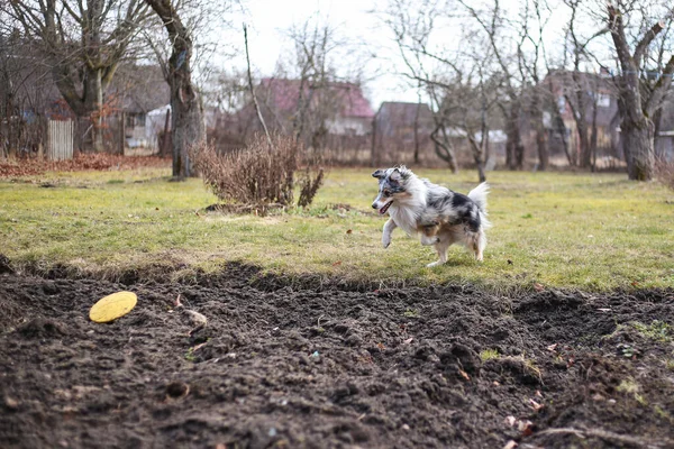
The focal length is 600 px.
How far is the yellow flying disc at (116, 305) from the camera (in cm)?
485.9
